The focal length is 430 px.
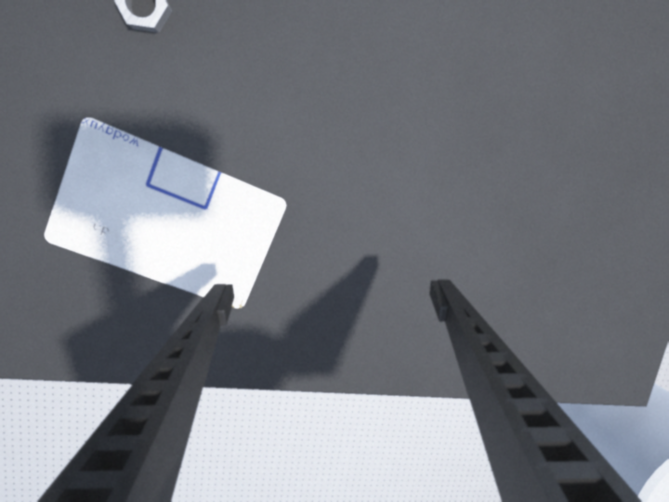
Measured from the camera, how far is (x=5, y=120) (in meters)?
0.166

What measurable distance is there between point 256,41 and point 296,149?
44 mm

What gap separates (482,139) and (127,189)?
15.5 cm

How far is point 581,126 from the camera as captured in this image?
0.661 ft

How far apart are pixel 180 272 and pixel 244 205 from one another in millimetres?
41

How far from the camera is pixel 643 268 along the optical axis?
22.5 centimetres

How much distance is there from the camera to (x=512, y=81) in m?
0.191

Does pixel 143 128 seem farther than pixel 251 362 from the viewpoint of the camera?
No

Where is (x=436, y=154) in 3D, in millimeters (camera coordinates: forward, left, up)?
(194, -46, 43)

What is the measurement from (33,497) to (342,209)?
112.9cm

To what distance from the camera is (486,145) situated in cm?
19.7

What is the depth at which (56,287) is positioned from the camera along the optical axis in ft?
0.604

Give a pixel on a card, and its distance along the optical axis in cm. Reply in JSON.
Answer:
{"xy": [161, 214], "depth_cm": 18.2}

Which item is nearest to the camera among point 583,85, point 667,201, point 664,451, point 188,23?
point 188,23

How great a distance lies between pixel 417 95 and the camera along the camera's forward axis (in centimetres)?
18.7

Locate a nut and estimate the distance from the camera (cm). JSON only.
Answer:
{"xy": [148, 21], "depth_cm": 15.8}

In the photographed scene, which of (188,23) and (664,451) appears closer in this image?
(188,23)

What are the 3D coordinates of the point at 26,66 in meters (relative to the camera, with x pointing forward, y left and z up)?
(0.163, 0.116, 0.069)

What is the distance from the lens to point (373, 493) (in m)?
1.063
